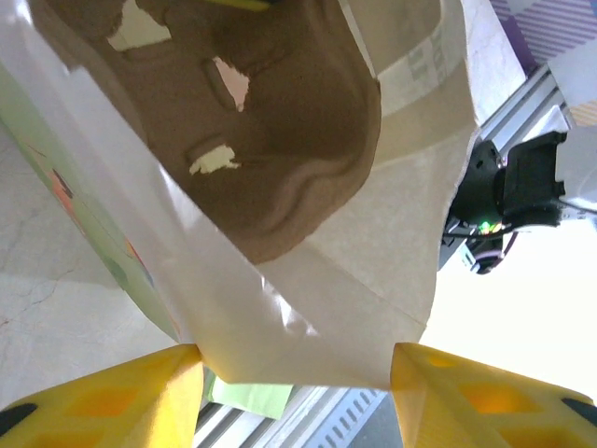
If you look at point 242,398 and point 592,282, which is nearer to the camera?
point 242,398

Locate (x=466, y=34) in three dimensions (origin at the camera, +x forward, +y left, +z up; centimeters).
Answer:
(49.7, -23.8, 26.2)

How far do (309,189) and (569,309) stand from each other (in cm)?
63.8

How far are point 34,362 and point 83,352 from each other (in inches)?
1.18

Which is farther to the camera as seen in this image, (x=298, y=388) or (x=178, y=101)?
(x=298, y=388)

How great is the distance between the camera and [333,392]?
361mm

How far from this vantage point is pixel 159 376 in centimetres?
7.3

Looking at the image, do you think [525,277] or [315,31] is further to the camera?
[525,277]

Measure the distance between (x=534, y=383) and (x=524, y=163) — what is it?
1.127 ft

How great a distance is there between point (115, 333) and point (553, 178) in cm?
38.9

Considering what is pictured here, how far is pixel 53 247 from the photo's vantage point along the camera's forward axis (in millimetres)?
266

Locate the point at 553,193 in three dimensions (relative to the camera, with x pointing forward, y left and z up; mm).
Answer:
(317, -228, 28)

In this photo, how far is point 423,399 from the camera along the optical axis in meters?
0.072

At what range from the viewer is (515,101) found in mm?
537

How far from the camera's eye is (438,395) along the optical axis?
6.5cm

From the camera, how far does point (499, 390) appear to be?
0.069 meters

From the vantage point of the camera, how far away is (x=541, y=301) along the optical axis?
0.530 meters
